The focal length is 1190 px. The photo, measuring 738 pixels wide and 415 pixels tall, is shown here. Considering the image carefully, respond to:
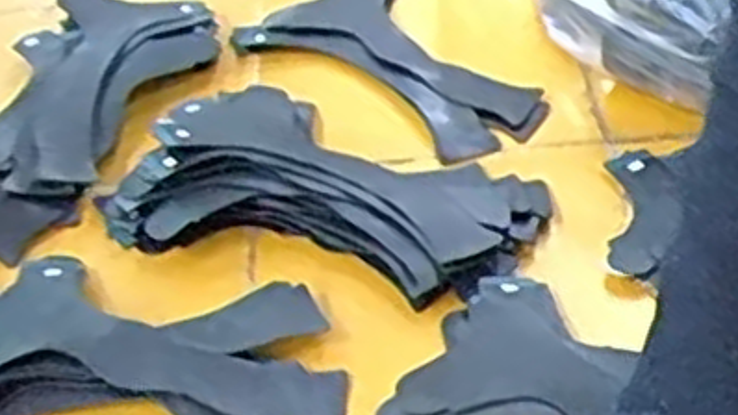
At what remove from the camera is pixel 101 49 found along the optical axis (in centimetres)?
73.5

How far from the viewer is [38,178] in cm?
66.0

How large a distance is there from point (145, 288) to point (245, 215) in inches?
2.50

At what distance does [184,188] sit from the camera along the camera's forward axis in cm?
63.5

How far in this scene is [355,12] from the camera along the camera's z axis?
782 millimetres

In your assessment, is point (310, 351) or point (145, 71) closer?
point (310, 351)

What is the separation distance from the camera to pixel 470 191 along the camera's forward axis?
62.5cm

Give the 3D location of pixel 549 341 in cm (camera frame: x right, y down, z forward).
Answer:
(8.3, 6.2, 54.2)

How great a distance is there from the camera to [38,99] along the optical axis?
705mm

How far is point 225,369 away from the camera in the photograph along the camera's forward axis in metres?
0.549

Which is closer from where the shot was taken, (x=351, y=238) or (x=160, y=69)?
(x=351, y=238)

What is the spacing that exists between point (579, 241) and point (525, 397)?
4.67 inches

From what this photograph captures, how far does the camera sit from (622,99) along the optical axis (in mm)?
705

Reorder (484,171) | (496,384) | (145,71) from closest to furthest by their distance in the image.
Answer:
(496,384)
(484,171)
(145,71)

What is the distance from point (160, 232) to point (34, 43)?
208 mm

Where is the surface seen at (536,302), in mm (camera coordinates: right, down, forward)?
(81, 46, 572)

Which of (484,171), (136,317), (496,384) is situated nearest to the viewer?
(496,384)

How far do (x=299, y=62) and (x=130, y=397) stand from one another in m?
0.270

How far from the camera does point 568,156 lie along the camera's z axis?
2.180ft

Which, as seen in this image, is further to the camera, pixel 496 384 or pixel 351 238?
pixel 351 238

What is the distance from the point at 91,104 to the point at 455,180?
224mm

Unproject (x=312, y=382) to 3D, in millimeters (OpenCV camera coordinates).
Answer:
(-26, 81, 549)

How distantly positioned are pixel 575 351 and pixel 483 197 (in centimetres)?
11.5
